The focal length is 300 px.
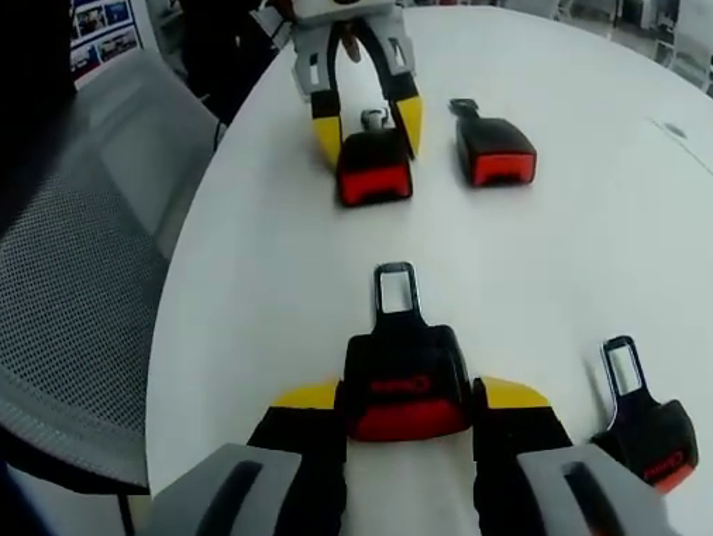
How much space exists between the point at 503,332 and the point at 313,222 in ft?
0.471

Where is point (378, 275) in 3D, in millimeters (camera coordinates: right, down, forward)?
(12, 4, 168)

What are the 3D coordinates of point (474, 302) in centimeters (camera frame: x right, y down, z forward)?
(6.1, 1.9, 14.6)

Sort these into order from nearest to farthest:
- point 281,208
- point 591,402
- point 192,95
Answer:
1. point 591,402
2. point 281,208
3. point 192,95

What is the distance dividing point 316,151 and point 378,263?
150mm

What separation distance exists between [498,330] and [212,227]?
23.0 centimetres

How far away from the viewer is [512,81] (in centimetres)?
30.4

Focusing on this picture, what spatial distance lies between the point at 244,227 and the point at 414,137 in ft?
0.502

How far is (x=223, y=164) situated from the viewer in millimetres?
303

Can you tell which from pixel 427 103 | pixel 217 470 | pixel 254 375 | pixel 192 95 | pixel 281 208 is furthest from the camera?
pixel 192 95

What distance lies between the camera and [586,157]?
0.191m

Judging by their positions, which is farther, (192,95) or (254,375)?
(192,95)

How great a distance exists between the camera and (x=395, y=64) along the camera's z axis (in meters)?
0.197

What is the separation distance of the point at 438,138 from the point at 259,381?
0.235m

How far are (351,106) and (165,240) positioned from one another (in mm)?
313

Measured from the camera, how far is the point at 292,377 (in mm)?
145

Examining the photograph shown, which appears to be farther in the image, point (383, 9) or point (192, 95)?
point (192, 95)

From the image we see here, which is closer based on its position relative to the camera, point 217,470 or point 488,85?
point 217,470

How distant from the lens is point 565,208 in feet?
0.545

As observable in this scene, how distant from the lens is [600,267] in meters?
0.135

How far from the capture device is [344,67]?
0.440 meters

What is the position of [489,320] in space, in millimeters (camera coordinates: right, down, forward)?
(66, 27, 138)

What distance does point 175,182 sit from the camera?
1.125 feet
